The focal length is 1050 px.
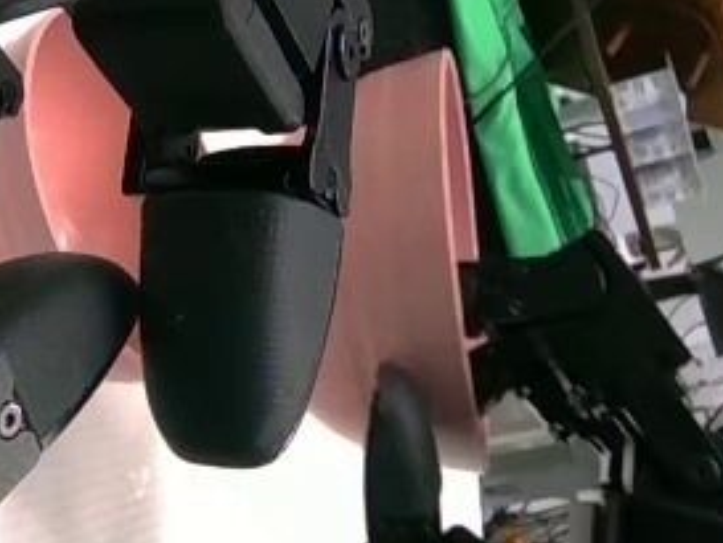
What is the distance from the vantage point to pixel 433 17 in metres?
0.961

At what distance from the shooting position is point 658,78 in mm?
1087

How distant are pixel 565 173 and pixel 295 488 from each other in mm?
776

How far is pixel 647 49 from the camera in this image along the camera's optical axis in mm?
1260

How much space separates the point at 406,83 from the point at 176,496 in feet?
0.700

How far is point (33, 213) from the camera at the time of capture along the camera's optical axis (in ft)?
0.816

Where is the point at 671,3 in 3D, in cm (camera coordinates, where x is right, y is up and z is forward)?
(33.9, 29.7, 119.4)

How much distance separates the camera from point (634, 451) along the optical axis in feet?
0.759

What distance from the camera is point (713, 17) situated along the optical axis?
115.6 centimetres

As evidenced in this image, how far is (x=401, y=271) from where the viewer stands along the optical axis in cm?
23.6

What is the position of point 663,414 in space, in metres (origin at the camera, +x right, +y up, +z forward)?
(0.060, -0.029, 0.225)

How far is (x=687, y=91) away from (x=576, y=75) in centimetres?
13.6

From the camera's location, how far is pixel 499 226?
3.711ft

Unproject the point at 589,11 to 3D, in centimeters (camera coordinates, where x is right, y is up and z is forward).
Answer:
(24.8, 28.8, 118.3)

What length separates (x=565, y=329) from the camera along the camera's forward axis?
234mm
